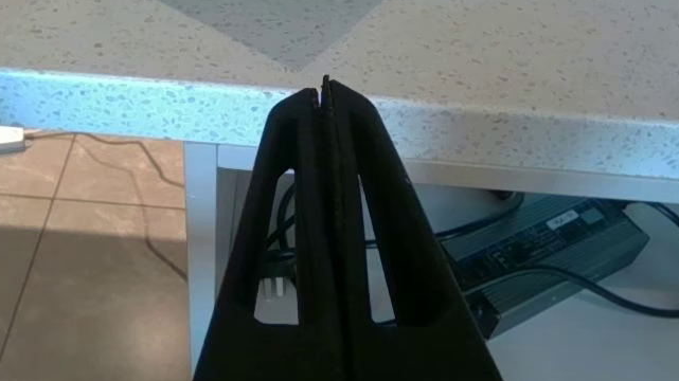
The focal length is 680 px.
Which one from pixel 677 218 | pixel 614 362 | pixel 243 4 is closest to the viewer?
pixel 243 4

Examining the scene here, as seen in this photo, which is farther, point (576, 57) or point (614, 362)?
point (614, 362)

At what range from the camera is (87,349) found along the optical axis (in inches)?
41.85

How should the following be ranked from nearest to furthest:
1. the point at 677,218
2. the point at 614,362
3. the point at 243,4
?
1. the point at 243,4
2. the point at 614,362
3. the point at 677,218

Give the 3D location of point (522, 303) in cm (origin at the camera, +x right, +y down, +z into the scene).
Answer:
(17.3, 10.7, 68.6)

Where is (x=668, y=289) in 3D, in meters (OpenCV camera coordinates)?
(0.350, 0.104, 0.779)

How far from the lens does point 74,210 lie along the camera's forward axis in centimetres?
122.2

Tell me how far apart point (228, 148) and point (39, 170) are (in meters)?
1.054

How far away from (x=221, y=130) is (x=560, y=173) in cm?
18.5

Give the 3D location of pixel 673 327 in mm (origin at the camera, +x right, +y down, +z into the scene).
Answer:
(339, 139, 750)

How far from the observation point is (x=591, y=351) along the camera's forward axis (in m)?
0.719

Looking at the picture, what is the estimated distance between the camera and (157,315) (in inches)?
43.76

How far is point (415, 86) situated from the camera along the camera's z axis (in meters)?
0.350

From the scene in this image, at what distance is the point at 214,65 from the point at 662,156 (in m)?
0.240

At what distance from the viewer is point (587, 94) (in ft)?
1.205

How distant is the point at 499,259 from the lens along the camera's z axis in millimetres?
690

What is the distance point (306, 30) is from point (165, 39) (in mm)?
76

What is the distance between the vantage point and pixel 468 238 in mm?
699

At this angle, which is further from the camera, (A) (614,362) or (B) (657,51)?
(A) (614,362)

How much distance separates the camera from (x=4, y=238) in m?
1.167

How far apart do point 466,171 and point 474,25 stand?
0.278ft

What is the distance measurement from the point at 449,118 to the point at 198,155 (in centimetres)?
13.2

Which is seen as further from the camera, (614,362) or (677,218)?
(677,218)
